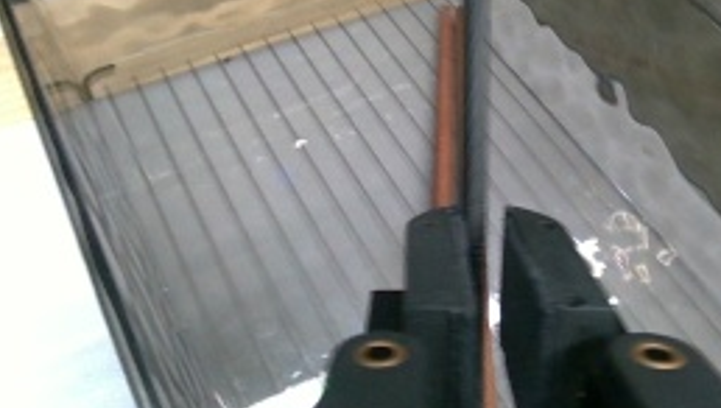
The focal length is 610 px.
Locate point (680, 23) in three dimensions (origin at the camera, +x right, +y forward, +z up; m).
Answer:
(0.088, 0.158, 0.050)

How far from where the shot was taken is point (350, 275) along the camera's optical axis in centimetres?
19.1

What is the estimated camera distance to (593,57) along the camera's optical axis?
0.19 meters

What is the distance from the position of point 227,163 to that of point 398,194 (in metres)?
0.06

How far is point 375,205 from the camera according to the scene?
0.672 ft

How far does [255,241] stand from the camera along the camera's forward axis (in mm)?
199

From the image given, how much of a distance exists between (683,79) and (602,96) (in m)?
0.04

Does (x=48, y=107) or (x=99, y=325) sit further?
(x=99, y=325)

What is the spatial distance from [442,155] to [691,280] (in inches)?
3.63

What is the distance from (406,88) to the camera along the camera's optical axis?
0.763 ft

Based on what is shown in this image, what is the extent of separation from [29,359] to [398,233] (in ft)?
0.37

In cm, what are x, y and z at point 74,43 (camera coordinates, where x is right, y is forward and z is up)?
(-9.9, 22.5, 5.6)

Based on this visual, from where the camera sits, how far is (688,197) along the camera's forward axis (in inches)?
7.01

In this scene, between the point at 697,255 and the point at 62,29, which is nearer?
the point at 697,255

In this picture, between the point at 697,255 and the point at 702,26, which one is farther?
the point at 697,255

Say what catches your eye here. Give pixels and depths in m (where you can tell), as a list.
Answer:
- reddish-brown wooden chopstick (442, 124): 0.220 m
- thin black chopstick (476, 54)

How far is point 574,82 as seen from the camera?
0.684ft

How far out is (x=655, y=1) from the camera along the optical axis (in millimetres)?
164
